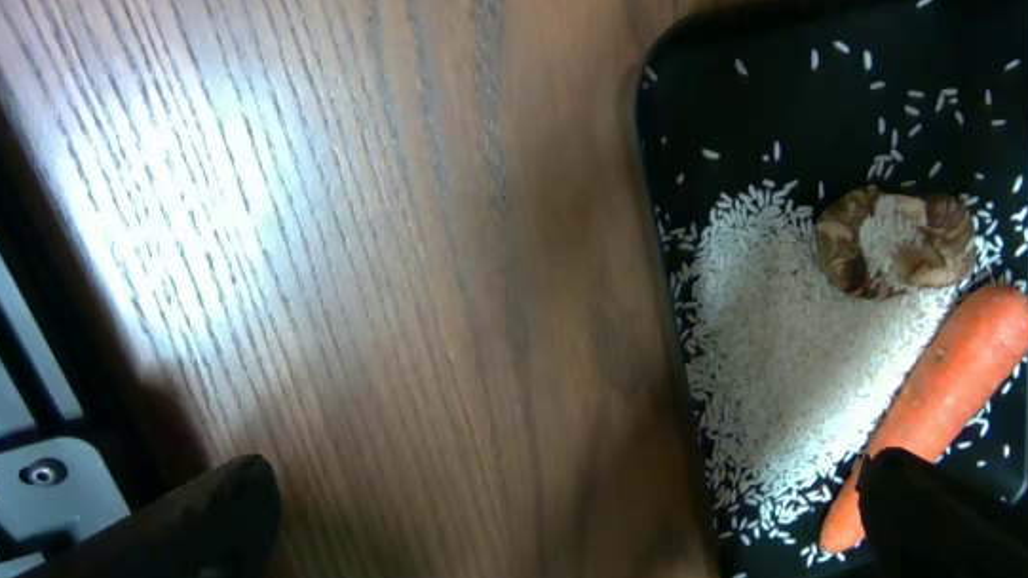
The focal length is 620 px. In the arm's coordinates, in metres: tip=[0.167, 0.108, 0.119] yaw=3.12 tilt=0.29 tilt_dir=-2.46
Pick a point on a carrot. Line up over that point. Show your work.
Carrot: at (987, 337)
Spot straight below the gripper: (485, 263)
Error right in the image: about 0.192 m
Error up in the image: about -0.031 m
Image right, in the arm's axes = (cos(yaw), sin(yaw)) = (cos(3.12), sin(3.12)) = (-1.000, 0.022)
Image up, in the arm's axes = (-sin(yaw), cos(yaw)) = (-0.022, -1.000)
Move = error right * image right + error up * image up = 0.192 * (-1.000, 0.022) + (-0.031) * (-0.022, -1.000) = (-0.191, 0.035) m
Goal = tip + move = (0.167, 0.108) + (-0.191, 0.035) = (-0.024, 0.143) m
Length of the move = sqrt((-0.191)^2 + 0.035^2) = 0.194 m
Lined up already (within 0.02 m)? 0.194 >= 0.02, so no
